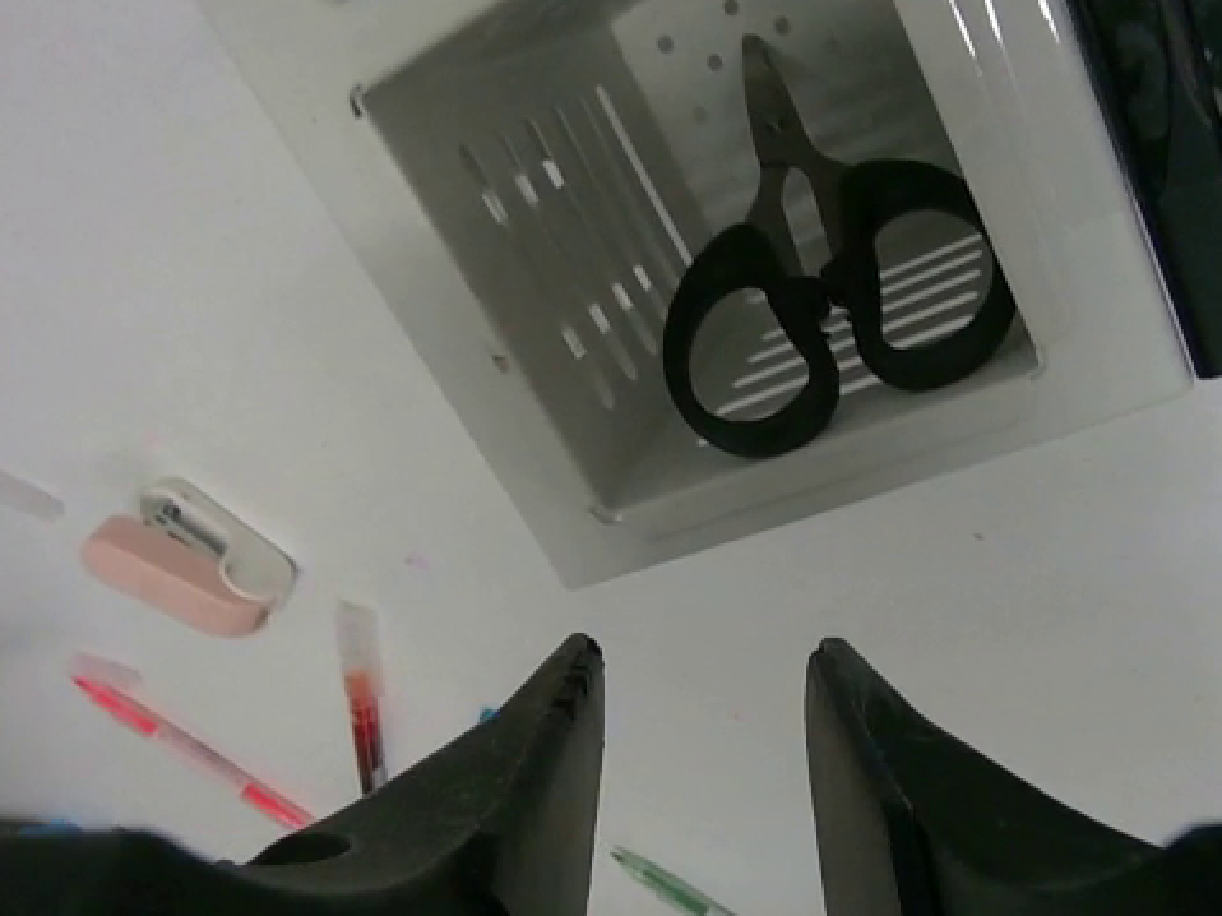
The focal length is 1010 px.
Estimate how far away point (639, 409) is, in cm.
18.2
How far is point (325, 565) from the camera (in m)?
0.38
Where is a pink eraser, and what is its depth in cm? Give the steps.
Location: (133, 557)
Edges: (161, 608), (191, 548)
Apparent span = √((191 − 161)² + (608 − 548)²) = 67 px
Actual span ≈ 2.4 cm
Depth = focal length × actual span / apparent span = 1010 × 2.4 / 67 = 36.2 cm
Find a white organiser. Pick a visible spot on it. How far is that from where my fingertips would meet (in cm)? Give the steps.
Where the fingertips would meet: pixel (703, 657), depth ≈ 14.9 cm
White organiser: pixel (503, 85), depth ≈ 17.0 cm
Forward = object depth − fingertip depth = 17.0 − 14.9 = 2.1 cm
Right of the fingertips ≈ -3.4 cm
Down from the fingertips ≈ -9.4 cm
Total distance = √(forward² + right² + down²) = √(2.1² + (-3.4)² + (-9.4)²) = 10.2 cm
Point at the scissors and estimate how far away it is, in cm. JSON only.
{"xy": [866, 197], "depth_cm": 17.3}
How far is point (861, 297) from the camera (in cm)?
16.0
